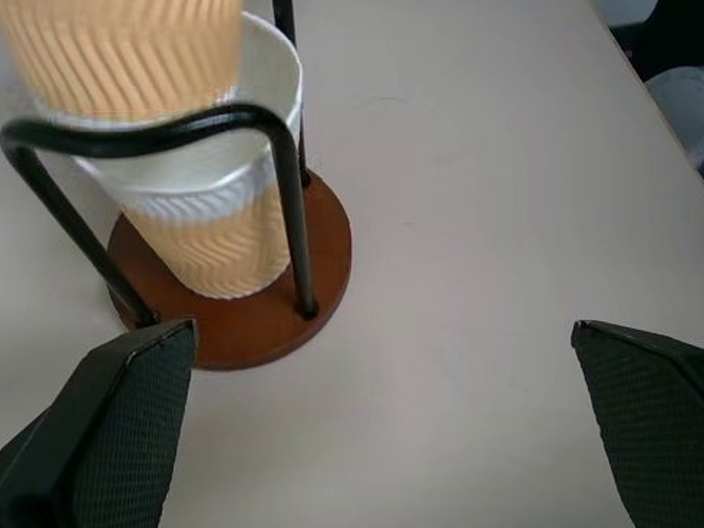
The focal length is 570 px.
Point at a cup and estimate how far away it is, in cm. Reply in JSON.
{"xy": [124, 35], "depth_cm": 10.7}
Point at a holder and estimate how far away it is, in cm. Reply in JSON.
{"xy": [247, 332], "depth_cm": 21.2}
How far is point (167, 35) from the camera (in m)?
0.110
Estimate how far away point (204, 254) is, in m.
0.178
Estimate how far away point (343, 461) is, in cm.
20.4
